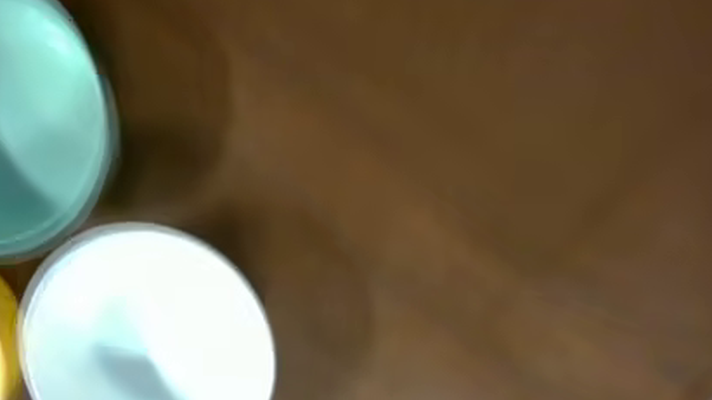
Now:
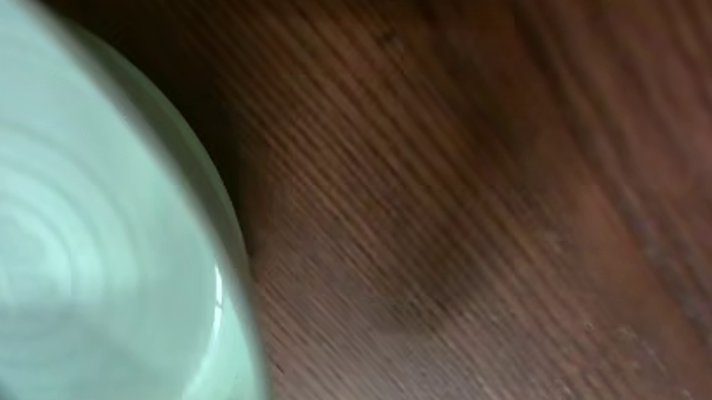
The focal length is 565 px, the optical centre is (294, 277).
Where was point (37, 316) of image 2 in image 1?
[58, 137]
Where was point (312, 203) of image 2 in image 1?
[151, 70]
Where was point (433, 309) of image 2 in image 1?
[206, 99]
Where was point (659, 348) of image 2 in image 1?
[293, 91]
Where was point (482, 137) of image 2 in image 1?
[199, 29]
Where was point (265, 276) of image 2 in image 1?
[142, 104]
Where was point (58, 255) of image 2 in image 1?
[63, 108]
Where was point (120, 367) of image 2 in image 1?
[92, 149]
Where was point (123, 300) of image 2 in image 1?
[89, 119]
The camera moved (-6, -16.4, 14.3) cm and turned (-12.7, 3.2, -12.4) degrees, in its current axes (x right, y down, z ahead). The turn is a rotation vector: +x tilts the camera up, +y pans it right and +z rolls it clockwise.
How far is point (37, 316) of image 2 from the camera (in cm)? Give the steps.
Same point in image 1: (58, 137)
Lens distortion: small
Corrected for the turn = (58, 137) rotated by (12.7, -3.2, 12.4) degrees = (50, -70)
Shift in y = -70 - 316 = -386 px
Pixels from centre = -70 - 277 = -347 px
Depth = (focal length * move down - pixels from centre * move ahead) / shift = (565 * (-16.4) - (-347) * 14.3) / (-386) = (-9266 - (-4962.1)) / (-386) = -4303.9 / (-386) = 11.1 cm
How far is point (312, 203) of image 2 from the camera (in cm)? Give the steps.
Same point in image 1: (151, 70)
Lens distortion: small
Corrected for the turn = (151, 70) rotated by (12.7, -3.2, 12.4) degrees = (167, -126)
Shift in y = -126 - 203 = -329 px
Pixels from centre = -126 - 277 = -403 px
Depth = (focal length * move down - pixels from centre * move ahead) / shift = (565 * (-16.4) - (-403) * 14.3) / (-329) = (-9266 - (-5762.9)) / (-329) = -3503.1 / (-329) = 10.6 cm
